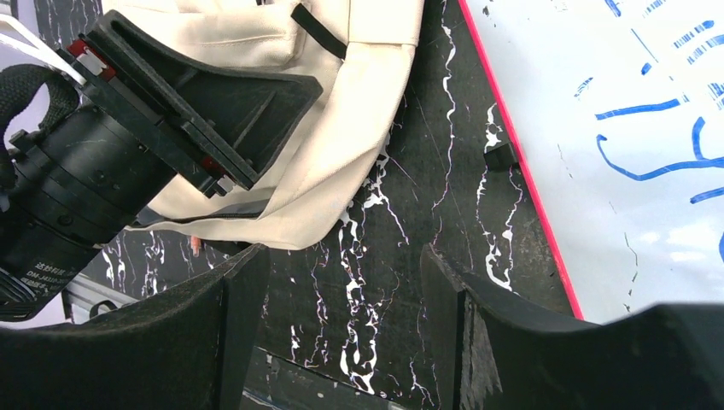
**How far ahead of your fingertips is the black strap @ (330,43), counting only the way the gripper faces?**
About 6.6 in.

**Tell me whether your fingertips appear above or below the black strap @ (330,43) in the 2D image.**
Below.

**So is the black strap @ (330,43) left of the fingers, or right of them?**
Left.

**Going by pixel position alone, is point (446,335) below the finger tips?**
Yes.

